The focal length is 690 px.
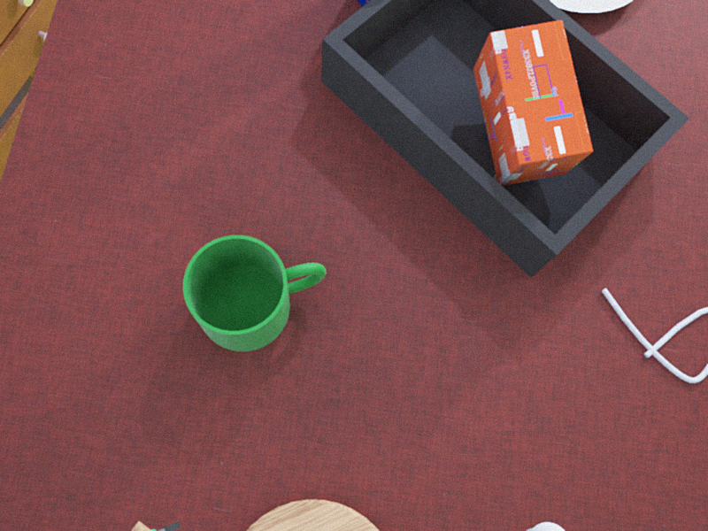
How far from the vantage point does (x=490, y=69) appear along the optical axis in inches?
24.90

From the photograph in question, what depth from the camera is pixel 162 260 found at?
0.664 m

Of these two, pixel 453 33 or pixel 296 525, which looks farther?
pixel 453 33

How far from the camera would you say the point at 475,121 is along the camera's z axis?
2.381 feet

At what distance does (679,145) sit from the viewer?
736 millimetres

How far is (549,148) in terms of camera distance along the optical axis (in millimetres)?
601

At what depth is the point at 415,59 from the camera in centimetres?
74.3

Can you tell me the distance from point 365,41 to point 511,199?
0.230 metres

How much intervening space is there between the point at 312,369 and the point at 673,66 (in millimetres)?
521

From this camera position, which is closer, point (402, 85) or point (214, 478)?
point (214, 478)

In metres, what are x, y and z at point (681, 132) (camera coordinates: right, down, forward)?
(0.352, -0.143, 0.741)

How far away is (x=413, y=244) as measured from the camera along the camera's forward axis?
685 mm

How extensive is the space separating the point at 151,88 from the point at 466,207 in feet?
1.144

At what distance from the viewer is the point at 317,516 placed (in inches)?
23.33

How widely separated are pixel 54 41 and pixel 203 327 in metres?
0.376

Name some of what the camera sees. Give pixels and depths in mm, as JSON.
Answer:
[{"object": "box", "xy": [531, 103], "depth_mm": 606}, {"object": "mug", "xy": [242, 291], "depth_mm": 656}]

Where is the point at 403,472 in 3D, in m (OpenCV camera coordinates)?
(0.044, 0.187, 0.621)

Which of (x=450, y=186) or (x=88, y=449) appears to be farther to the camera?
(x=450, y=186)
